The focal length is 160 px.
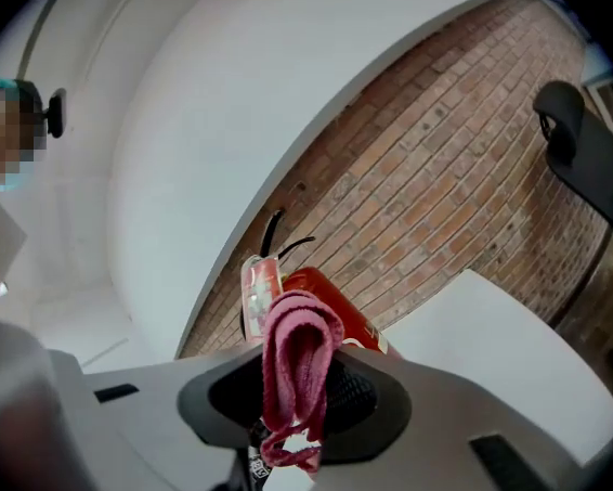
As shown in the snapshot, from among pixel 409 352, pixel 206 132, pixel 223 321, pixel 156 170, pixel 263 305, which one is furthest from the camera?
pixel 223 321

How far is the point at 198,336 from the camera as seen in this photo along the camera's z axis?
1.044 metres

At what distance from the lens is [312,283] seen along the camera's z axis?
22.5 cm

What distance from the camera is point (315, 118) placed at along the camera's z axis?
1.337 feet

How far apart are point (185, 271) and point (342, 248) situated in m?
0.750

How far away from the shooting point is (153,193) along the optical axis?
69.2cm

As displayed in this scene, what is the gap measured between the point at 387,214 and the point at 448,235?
0.748 ft

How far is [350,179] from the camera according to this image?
53.7 centimetres

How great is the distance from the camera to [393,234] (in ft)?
1.717

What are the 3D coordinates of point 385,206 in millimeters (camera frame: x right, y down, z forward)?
(261, -131, 517)

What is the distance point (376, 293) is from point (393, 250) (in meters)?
0.169

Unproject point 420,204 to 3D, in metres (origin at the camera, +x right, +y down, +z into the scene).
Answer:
(0.374, -0.139, 0.478)

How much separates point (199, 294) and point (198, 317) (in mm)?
459

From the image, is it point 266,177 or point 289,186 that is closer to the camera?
point 266,177

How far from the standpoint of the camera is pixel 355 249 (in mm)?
573

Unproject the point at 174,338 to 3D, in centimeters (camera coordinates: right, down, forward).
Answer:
(-102.7, 71.8, 94.2)

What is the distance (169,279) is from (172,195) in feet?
1.599

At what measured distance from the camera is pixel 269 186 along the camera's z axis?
1.731 ft

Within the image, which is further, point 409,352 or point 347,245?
point 347,245

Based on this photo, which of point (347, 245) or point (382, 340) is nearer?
point (382, 340)

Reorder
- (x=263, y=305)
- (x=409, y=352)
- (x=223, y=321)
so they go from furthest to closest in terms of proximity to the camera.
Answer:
(x=223, y=321)
(x=409, y=352)
(x=263, y=305)

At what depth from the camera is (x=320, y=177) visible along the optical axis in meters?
0.565

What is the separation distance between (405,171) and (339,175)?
219 mm
